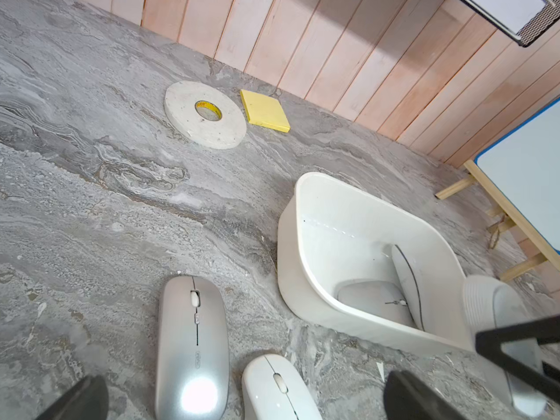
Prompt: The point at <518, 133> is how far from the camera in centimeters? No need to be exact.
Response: ~58 centimeters.

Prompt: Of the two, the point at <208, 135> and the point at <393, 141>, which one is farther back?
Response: The point at <393, 141>.

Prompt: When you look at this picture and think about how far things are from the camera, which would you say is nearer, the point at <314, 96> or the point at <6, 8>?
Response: The point at <6, 8>.

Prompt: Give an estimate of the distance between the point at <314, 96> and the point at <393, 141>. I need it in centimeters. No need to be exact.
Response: ~21 centimeters.

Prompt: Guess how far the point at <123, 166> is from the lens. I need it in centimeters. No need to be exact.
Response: ~30 centimeters.

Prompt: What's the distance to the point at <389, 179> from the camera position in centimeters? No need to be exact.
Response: ~59 centimeters.

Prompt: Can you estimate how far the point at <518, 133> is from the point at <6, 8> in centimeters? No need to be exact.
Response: ~81 centimeters.

